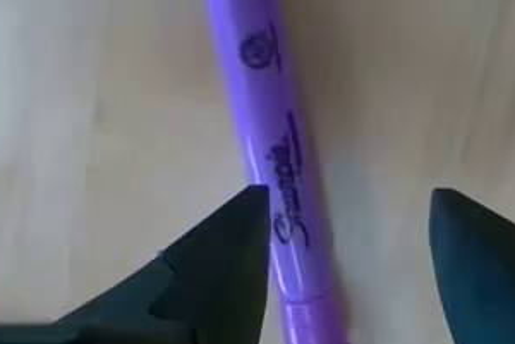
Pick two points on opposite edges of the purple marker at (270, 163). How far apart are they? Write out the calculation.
Actual span ≈ 1.6 cm
Edge pixels: (247, 168), (311, 155)
Span in pixels = √((311 - 247)² + (168 - 155)²) = 65 px
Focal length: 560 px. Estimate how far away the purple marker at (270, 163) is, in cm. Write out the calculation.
Distance = focal length × actual span / span in pixels = 560 × 1.6 / 65 = 13.8 cm
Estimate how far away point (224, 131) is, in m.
0.15
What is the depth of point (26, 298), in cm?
16.2
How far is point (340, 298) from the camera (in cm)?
15.5
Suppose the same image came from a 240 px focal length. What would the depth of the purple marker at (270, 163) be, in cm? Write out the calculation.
Distance = focal length × actual span / span in pixels = 240 × 1.6 / 65 = 5.9 cm
